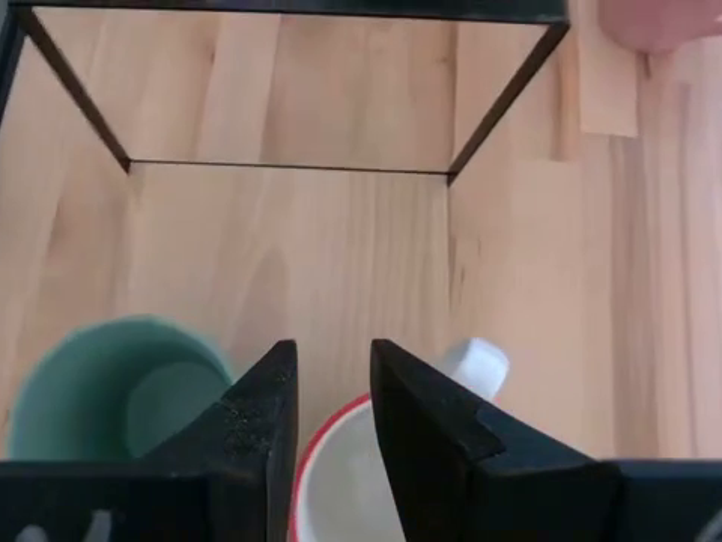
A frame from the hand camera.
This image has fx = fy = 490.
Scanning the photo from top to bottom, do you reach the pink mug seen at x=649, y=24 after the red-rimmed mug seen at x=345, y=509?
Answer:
no
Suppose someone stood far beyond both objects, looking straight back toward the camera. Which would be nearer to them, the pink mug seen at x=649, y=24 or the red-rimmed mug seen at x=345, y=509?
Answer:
the pink mug
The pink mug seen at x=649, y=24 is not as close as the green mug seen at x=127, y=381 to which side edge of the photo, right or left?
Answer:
left
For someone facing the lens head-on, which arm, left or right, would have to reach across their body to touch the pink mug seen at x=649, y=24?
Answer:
right
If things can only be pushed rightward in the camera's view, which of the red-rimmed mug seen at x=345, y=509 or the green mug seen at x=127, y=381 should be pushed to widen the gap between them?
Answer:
the red-rimmed mug
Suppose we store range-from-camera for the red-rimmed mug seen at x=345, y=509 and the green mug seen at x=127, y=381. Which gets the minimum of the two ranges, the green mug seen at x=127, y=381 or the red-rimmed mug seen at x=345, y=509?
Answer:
the red-rimmed mug
